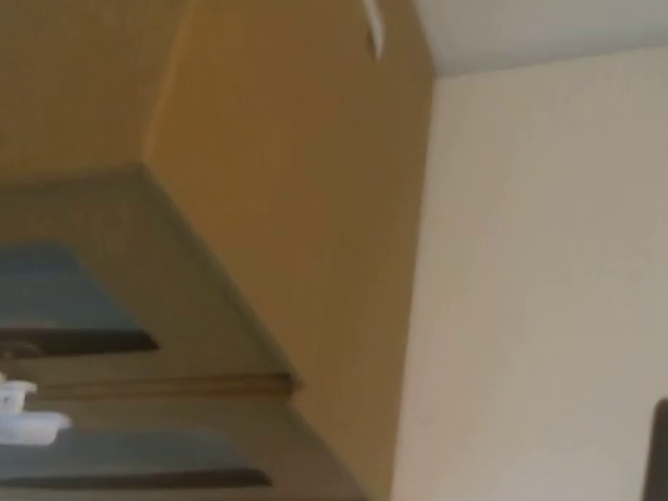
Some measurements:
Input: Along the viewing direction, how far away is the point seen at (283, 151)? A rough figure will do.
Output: 355mm, roughly.
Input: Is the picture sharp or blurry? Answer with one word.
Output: Blurry
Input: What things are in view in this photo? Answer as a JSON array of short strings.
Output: ["brown wooden cabinet or drawer unit", "plain light wall", "small white plastic-looking object", "dark object at the right edge"]
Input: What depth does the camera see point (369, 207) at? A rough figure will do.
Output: Its depth is about 471mm.
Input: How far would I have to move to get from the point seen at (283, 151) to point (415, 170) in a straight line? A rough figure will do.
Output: 239mm
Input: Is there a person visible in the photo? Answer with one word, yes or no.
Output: No
